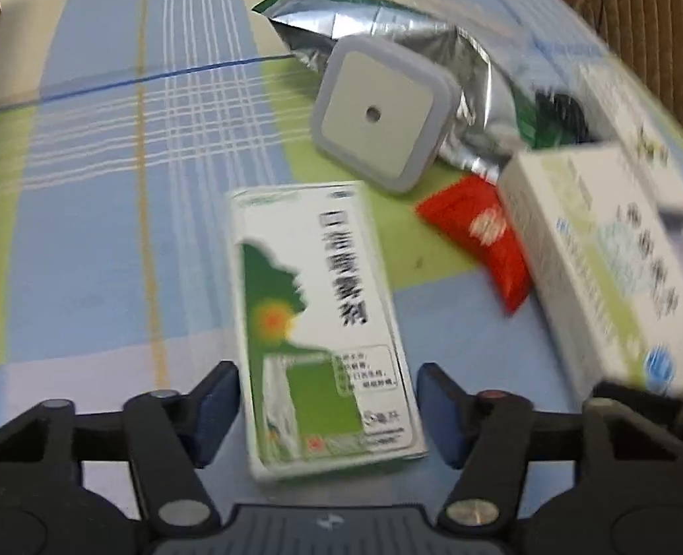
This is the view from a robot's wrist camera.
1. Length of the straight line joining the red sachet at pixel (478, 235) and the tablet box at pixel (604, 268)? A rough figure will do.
58 millimetres
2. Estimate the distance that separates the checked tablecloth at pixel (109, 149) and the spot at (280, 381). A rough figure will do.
167 millimetres
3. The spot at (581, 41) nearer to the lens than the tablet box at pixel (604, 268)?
No
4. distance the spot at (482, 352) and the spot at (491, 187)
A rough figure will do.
81 millimetres
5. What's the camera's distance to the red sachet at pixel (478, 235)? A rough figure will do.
212 millimetres
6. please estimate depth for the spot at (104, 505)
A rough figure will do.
58 millimetres
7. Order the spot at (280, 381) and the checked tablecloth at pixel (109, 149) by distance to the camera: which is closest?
The spot at (280, 381)
